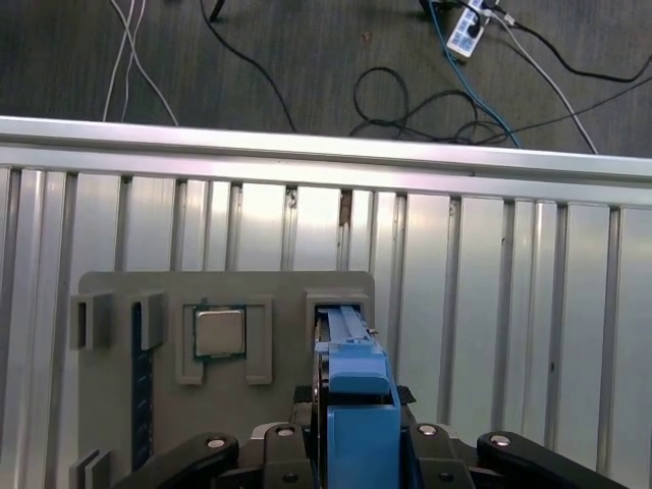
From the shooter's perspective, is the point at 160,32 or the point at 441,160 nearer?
the point at 441,160

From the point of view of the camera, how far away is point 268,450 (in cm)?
10.2

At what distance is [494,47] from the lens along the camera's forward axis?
3.813ft

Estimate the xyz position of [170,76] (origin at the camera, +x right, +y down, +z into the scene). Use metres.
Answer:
(-0.437, -0.492, 1.148)

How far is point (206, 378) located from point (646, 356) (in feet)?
1.056

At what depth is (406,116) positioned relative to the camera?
115.8 cm

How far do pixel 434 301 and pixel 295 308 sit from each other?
0.101 metres

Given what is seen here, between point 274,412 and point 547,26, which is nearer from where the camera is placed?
point 274,412

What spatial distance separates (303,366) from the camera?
28.1 centimetres

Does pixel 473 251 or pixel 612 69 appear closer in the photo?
pixel 473 251

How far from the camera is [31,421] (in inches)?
11.29

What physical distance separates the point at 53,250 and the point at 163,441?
0.158 metres

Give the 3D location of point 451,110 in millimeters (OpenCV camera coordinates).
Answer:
(370, -399, 1161)

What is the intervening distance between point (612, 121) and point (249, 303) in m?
1.339

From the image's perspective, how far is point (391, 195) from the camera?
0.296 meters

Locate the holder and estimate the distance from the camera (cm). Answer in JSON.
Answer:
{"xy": [276, 290], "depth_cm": 28.3}

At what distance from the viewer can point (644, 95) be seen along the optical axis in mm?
1179

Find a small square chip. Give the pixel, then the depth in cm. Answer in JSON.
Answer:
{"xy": [219, 330], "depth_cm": 27.2}

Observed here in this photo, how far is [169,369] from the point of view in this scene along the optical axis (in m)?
0.280
